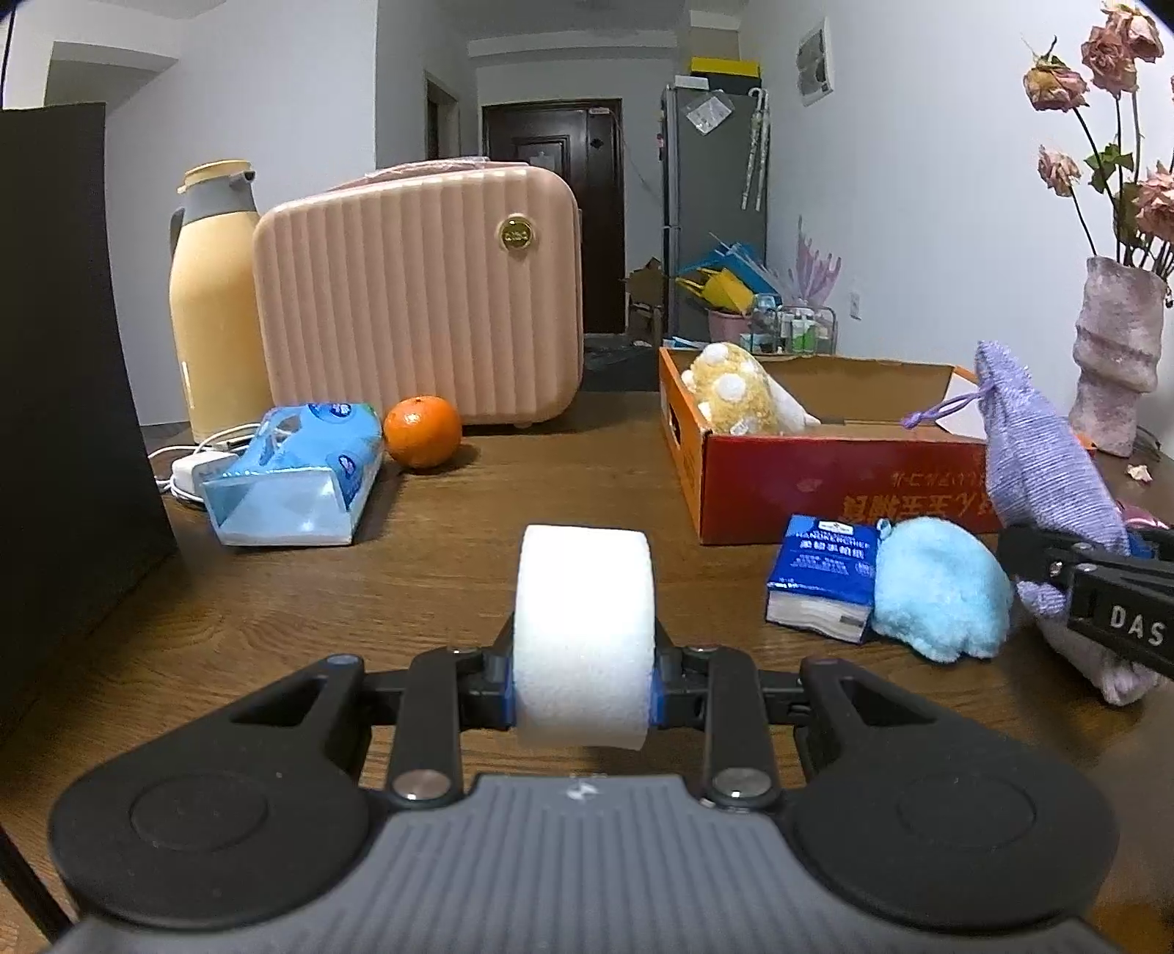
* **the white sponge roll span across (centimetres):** 2.9
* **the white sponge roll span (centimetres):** 5.1
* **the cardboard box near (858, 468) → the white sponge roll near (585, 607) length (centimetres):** 24.0
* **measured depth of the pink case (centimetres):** 42.7
